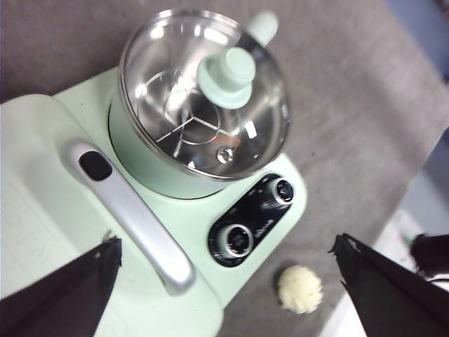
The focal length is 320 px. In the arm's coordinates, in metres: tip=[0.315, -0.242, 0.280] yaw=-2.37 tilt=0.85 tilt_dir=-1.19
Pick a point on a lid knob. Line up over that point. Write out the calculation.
Lid knob: at (225, 73)
Where the gripper would land: (160, 275)
Error right in the image ~ 0.023 m
Error up in the image ~ 0.138 m
Image right, in the arm's axes = (cos(yaw), sin(yaw)) = (cos(-2.37), sin(-2.37)) = (-0.717, -0.697)
Image up, in the arm's axes = (-sin(yaw), cos(yaw)) = (0.697, -0.717)
Move = error right * image right + error up * image up = 0.023 * (-0.717, -0.697) + 0.138 * (0.697, -0.717) = (0.080, -0.115) m
Target = tip + move = (0.315, -0.242) + (0.080, -0.115) = (0.395, -0.357) m
Distance to move = sqrt(0.080**2 + (-0.115)**2) = 0.140 m
Already lined up (within 0.02 m)? 0.140 >= 0.02, so no
